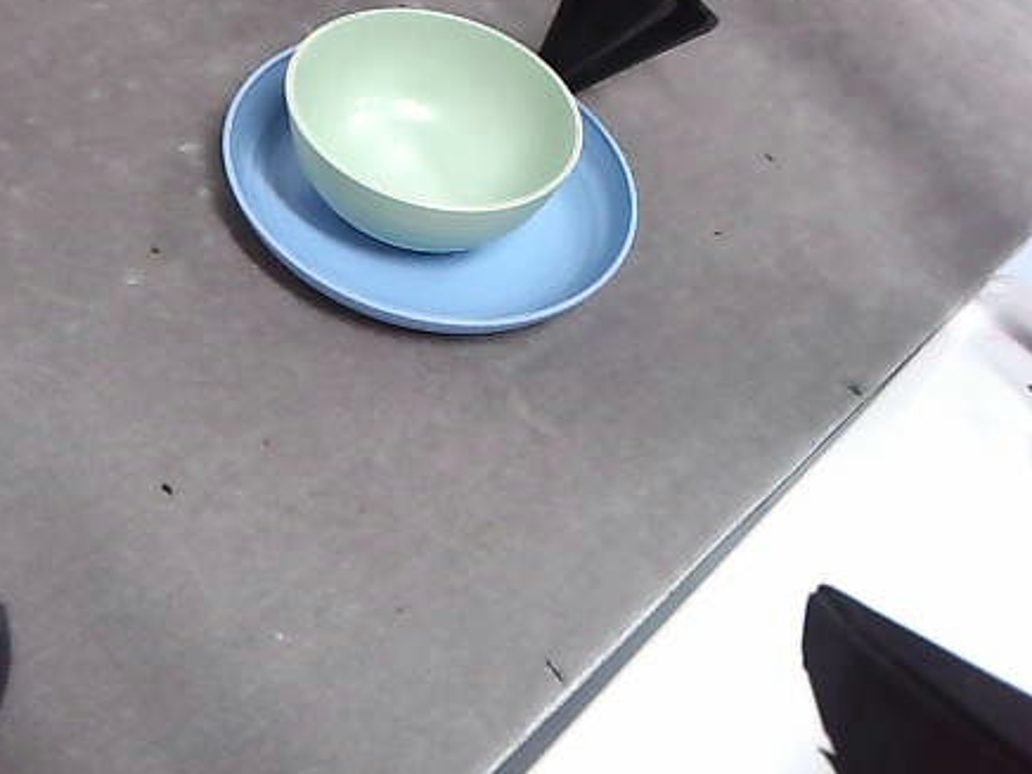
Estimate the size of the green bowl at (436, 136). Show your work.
Physical span: about 13.4 cm
Opposite edges: (292, 130), (581, 130)
Span in pixels = 581 - 292 = 289 px
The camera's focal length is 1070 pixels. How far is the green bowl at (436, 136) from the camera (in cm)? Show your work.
Depth = focal length * physical span / span in pixels = 1070 * 13.4 / 289 = 49.6 cm
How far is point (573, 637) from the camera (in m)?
0.400
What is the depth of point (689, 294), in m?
0.524
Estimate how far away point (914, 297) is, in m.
0.556
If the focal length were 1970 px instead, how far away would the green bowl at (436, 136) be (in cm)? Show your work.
Depth = focal length * physical span / span in pixels = 1970 * 13.4 / 289 = 91.3 cm
